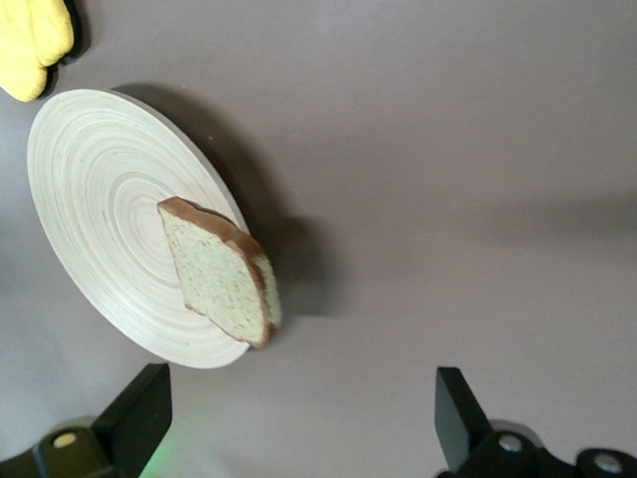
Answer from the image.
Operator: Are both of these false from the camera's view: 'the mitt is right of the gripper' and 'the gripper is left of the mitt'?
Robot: yes
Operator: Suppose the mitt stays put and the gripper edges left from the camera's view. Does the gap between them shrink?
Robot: yes
